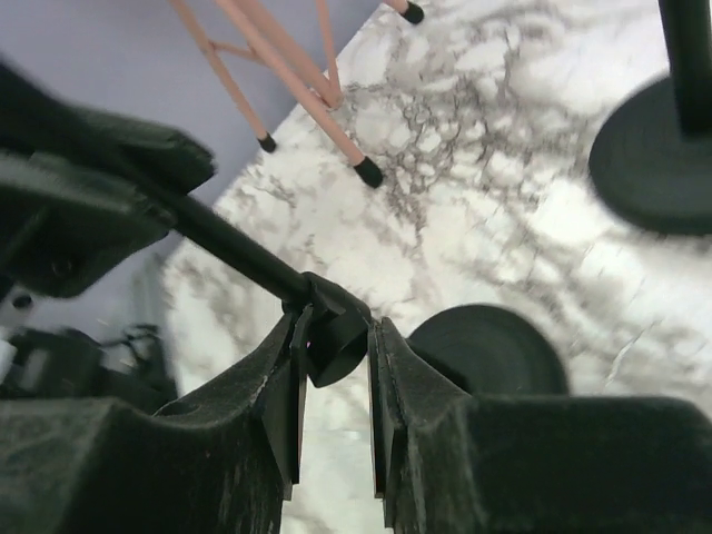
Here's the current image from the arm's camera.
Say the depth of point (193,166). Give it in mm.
116 mm.
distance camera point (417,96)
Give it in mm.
441 mm.
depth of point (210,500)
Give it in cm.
5.6 cm.
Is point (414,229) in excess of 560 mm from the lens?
No.
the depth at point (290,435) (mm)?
109 mm.
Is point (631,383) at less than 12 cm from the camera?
No.
